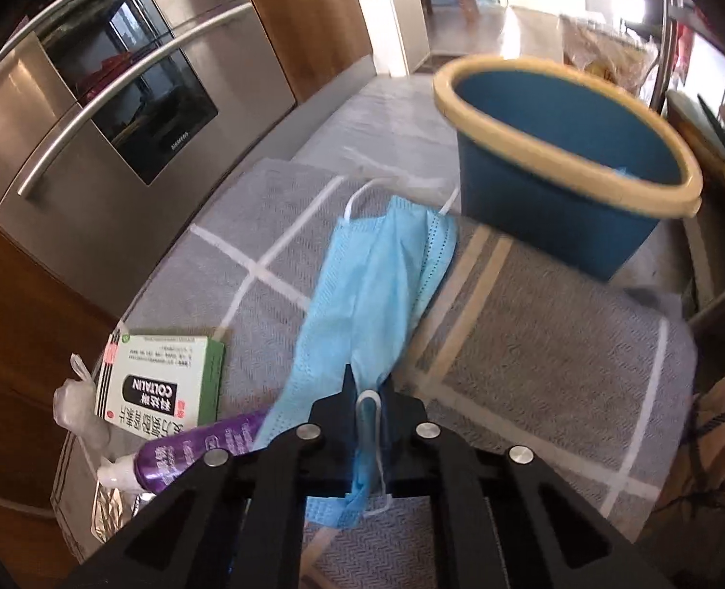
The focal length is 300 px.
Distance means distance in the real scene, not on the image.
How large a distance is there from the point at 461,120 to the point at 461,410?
0.170m

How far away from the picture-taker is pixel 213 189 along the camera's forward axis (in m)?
0.485

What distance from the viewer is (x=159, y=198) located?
0.387 metres

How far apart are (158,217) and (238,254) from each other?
1.107ft

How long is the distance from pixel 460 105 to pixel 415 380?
0.579ft

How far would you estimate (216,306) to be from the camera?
181mm

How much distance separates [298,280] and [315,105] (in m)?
0.667

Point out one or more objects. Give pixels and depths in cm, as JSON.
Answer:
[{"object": "bin", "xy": [567, 180], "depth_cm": 12.4}]

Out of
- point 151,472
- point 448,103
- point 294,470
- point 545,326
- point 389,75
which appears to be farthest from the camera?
point 389,75

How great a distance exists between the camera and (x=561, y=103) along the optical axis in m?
0.238

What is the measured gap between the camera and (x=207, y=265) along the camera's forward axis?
0.664 feet

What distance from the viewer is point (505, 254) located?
0.151 metres

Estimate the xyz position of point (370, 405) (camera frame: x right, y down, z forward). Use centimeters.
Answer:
(0.3, 4.0, 10.2)

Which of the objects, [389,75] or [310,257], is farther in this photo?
[389,75]

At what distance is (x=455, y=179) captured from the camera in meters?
0.496

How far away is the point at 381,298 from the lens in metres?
0.131

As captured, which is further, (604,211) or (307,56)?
(307,56)

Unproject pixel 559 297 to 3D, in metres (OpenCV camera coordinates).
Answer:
(0.103, 0.001, 0.131)
